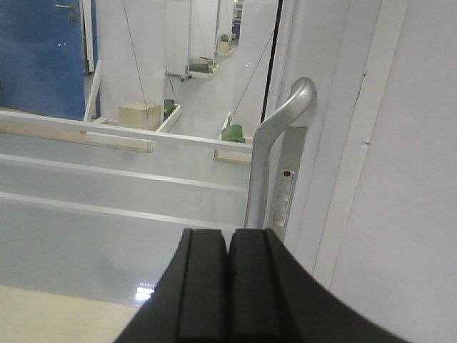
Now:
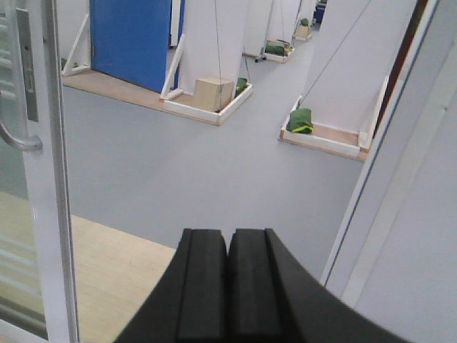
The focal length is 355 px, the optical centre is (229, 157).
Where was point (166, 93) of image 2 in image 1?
[88, 123]
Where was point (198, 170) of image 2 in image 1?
[131, 205]
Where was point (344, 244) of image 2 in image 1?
hidden
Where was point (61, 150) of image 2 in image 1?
out of view
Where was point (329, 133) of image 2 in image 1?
hidden
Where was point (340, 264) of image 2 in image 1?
hidden
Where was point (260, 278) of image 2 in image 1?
on the gripper
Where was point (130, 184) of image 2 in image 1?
[53, 234]
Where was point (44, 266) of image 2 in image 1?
out of view
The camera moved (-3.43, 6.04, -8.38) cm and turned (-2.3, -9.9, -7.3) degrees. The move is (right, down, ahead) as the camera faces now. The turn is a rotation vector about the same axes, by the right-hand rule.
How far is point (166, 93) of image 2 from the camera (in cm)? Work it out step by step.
Match in image 1: (88, 123)
Lens distortion: small
Corrected for the turn = (88, 123) rotated by (2.3, 9.9, 7.3) degrees = (160, 98)
Parallax in x = 160 − 166 = -6 px, too small to triangulate
Depth ≈ 321.0 cm
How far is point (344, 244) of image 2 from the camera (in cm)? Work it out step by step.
Match in image 1: hidden, so can't triangulate
Depth ≈ 60.5 cm
